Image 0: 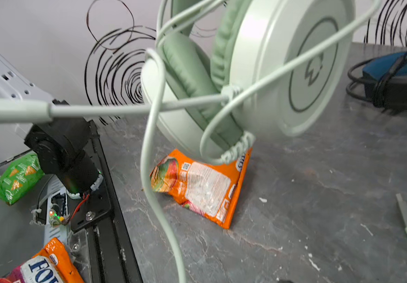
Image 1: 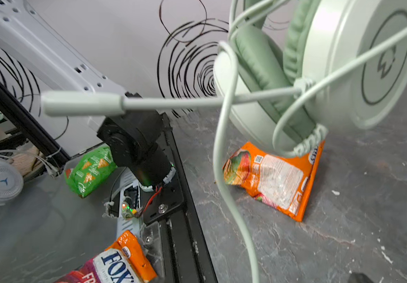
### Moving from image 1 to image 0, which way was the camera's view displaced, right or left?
Right.

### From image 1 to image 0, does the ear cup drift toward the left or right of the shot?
Left.

